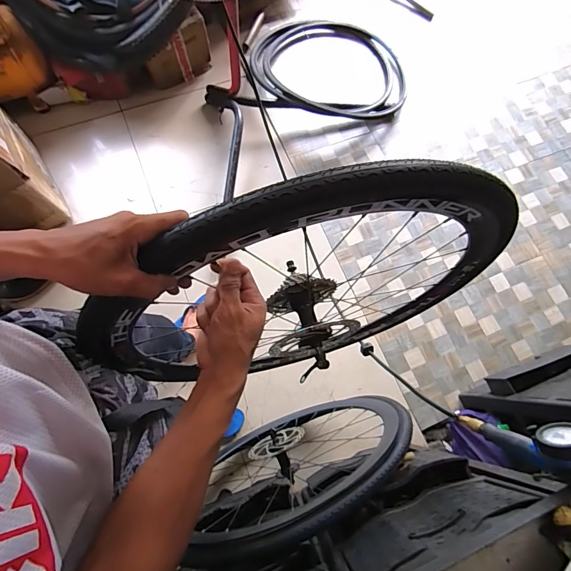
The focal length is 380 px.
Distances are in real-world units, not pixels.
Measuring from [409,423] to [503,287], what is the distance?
0.912m

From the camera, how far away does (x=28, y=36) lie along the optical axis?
1404mm

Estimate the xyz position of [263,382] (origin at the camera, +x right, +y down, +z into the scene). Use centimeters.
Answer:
(-7.9, 34.6, 135.6)

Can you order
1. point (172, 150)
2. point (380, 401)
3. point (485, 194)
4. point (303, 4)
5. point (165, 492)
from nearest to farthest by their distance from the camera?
1. point (165, 492)
2. point (485, 194)
3. point (380, 401)
4. point (172, 150)
5. point (303, 4)

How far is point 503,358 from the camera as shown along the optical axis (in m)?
1.432

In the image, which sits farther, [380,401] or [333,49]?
[333,49]

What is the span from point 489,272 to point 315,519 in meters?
1.235

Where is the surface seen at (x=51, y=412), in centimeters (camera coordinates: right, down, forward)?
(-20.1, 10.9, 32.6)

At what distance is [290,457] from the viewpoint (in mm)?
983

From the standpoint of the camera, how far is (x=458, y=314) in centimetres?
146.9

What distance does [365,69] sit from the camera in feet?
5.840

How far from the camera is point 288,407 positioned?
1.356 metres

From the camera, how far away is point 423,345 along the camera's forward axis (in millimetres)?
1438

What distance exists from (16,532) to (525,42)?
8.118ft

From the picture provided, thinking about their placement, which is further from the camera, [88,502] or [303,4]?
[303,4]

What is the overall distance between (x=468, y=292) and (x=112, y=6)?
1.714 m

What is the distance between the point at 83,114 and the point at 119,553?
70.65 inches

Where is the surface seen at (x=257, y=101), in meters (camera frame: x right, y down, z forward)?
(-0.117, -0.771, 1.597)

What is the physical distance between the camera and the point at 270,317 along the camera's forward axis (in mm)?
677

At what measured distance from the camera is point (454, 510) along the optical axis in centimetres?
61.9

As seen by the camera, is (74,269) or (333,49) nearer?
(74,269)

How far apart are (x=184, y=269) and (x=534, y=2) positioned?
2.475 meters

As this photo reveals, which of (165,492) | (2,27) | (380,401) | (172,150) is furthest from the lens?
(172,150)
